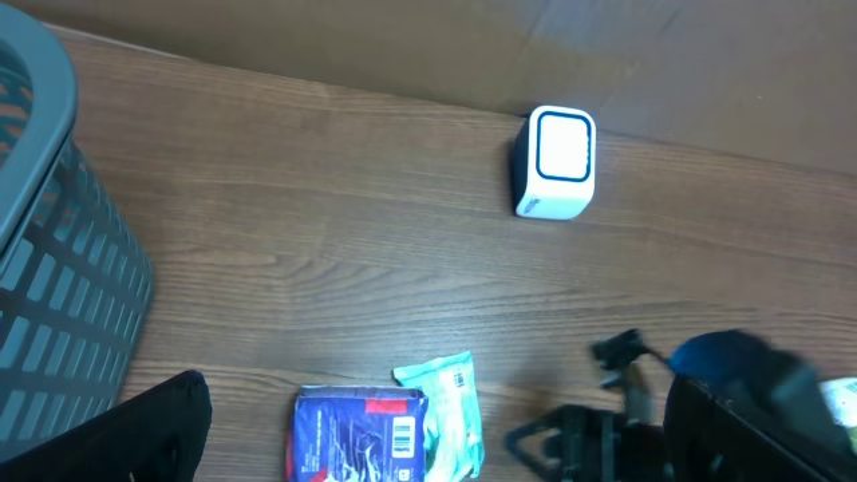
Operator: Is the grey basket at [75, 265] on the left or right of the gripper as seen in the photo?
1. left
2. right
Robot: 1
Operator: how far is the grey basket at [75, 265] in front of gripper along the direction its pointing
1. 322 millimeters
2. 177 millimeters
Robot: 2
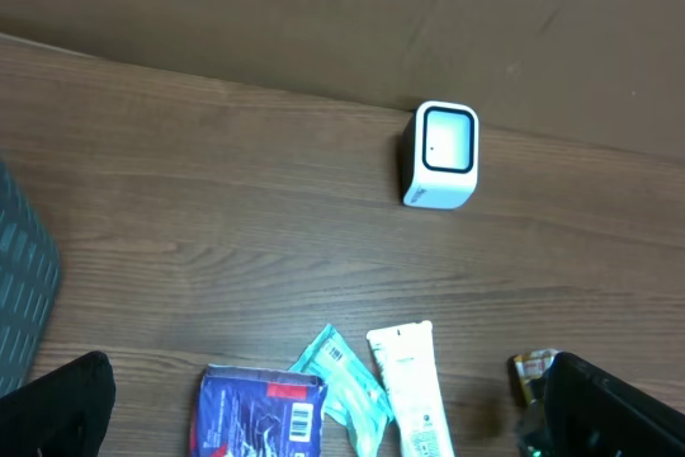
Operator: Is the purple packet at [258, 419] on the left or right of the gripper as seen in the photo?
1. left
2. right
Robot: 1
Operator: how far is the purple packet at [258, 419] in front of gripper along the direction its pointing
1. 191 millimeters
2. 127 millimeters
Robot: 1
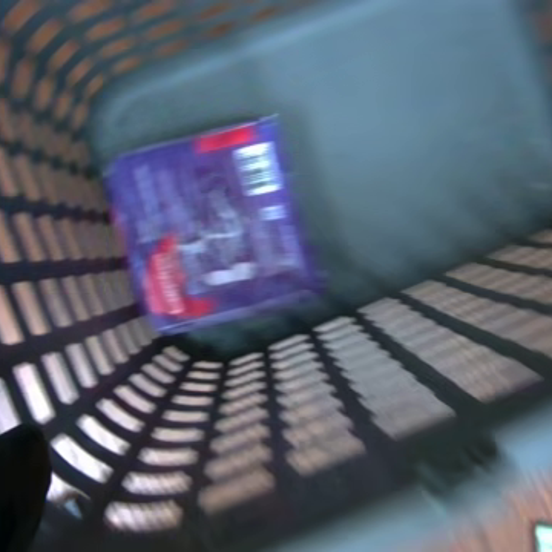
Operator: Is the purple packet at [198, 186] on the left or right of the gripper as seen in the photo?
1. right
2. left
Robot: 2
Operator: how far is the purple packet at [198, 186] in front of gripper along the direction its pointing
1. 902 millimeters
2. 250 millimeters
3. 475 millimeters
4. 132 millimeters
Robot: 2
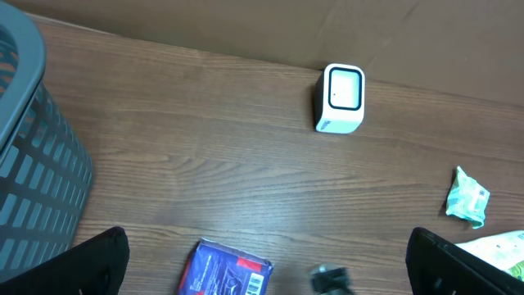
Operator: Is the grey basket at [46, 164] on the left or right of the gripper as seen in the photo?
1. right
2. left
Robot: 2
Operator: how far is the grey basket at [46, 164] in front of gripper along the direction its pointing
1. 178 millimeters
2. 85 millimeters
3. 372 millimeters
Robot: 1
